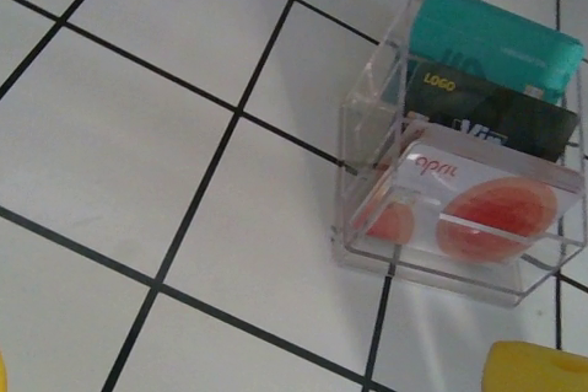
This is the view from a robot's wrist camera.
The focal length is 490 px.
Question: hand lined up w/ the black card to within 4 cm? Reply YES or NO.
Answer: NO

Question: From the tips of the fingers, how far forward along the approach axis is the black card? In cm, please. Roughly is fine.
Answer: In the gripper's forward direction, the gap from the tips to the black card measures 15 cm.

